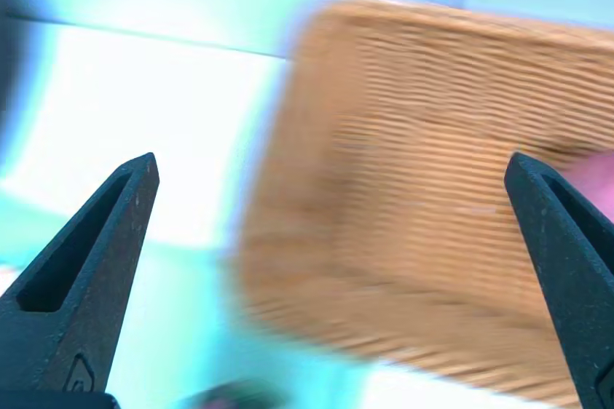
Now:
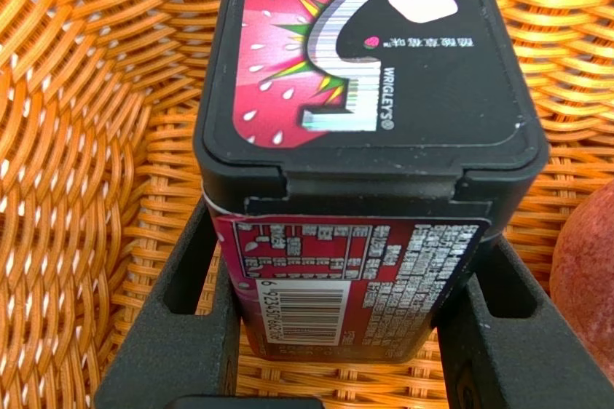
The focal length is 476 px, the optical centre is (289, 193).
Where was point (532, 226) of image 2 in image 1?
hidden
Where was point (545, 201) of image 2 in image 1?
hidden
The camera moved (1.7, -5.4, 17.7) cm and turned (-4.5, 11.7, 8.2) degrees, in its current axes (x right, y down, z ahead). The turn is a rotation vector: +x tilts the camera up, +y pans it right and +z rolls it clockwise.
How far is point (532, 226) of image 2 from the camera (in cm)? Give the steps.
Match in image 1: hidden, so can't triangulate
Depth ≈ 15.7 cm
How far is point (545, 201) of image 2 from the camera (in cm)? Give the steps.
Match in image 1: hidden, so can't triangulate
Depth ≈ 15.9 cm
